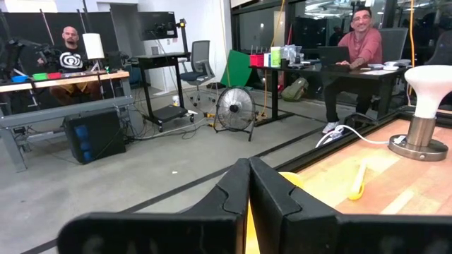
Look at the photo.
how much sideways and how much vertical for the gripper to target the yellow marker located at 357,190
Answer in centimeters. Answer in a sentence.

Lining the jaws up with the yellow marker located at 357,190 requires a translation of 19.9 cm to the right and 16.5 cm down.

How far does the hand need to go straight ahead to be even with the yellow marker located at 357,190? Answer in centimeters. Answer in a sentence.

The remaining forward travel before the fingers are even with the yellow marker located at 357,190 is 21.9 cm.

